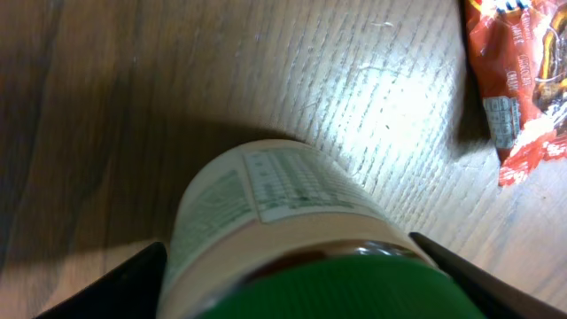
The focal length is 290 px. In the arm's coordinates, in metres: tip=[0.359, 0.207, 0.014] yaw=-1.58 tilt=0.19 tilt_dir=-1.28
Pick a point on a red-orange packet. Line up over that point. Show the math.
Red-orange packet: at (516, 30)
Where the gripper would land: (270, 223)
Error right in the image ≈ 0.082 m
Error up in the image ≈ 0.072 m
Image right, in the arm's axes = (cos(yaw), sin(yaw)) = (cos(-1.58), sin(-1.58)) = (-0.009, -1.000)
Image up, in the arm's axes = (-sin(yaw), cos(yaw)) = (1.000, -0.009)
Move = error right × image right + error up × image up = 0.082 × (-0.009, -1.000) + 0.072 × (1.000, -0.009) = (0.071, -0.083) m
Goal = tip + move = (0.359, 0.207) + (0.071, -0.083) = (0.430, 0.124) m
Distance to move = √(0.071² + (-0.083)²) = 0.109 m
Lined up before the move (within 0.02 m)? 0.109 ≥ 0.02, so no
